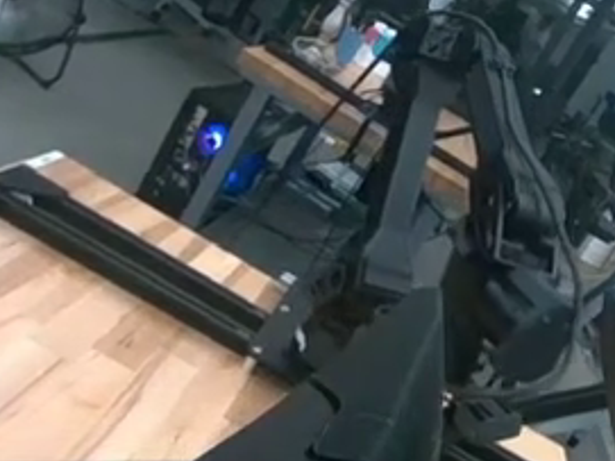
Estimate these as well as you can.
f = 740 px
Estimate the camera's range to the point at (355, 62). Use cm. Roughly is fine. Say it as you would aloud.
two hundred thirty-six centimetres
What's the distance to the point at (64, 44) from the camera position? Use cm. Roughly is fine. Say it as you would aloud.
three hundred sixty-three centimetres
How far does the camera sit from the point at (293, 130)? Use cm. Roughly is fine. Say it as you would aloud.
two hundred ninety-six centimetres
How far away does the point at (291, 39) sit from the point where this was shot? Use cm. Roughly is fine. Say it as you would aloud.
two hundred twenty-four centimetres
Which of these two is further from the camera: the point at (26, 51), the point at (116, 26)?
the point at (116, 26)
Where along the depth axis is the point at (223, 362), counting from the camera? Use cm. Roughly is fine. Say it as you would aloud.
seventy-eight centimetres
